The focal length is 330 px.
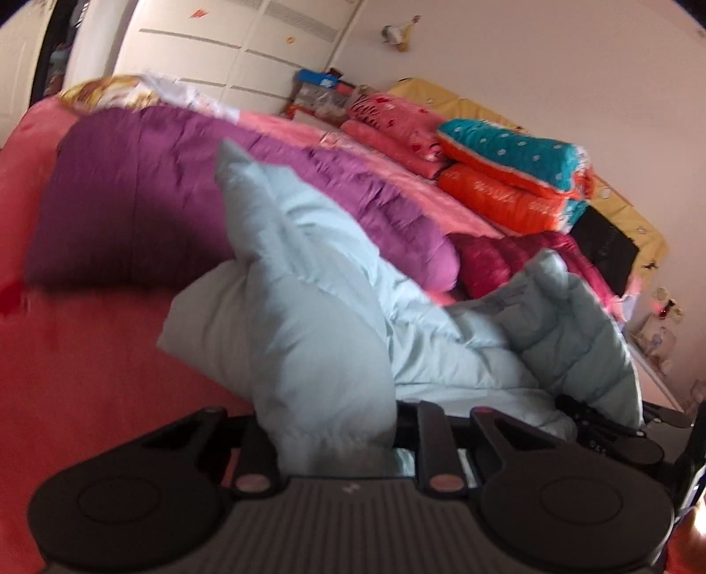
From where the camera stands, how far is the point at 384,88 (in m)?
1.997

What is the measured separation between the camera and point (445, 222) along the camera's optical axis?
0.907 meters

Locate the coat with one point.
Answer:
(309, 309)

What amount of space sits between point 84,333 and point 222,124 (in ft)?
1.005

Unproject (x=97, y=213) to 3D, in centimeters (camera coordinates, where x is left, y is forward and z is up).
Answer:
(19.3, 18.7, 7.3)

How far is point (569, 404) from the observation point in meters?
0.231

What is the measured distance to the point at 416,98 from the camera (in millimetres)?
1797

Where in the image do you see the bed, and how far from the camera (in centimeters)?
[88, 375], 16.1 centimeters

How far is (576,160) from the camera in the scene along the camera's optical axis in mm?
944

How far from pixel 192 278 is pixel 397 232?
27.7 cm

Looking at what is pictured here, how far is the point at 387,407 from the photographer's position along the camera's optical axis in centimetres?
9.5

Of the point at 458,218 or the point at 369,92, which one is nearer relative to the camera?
the point at 458,218

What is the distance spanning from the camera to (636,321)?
134.4 cm

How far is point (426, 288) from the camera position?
1.395 ft

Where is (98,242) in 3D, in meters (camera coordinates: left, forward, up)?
(0.190, 0.190, 0.051)

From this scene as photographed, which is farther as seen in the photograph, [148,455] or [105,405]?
[105,405]

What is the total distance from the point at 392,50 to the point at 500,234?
1762mm

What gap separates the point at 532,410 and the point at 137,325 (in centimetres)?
30.4

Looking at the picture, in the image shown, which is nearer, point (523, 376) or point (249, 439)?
point (249, 439)
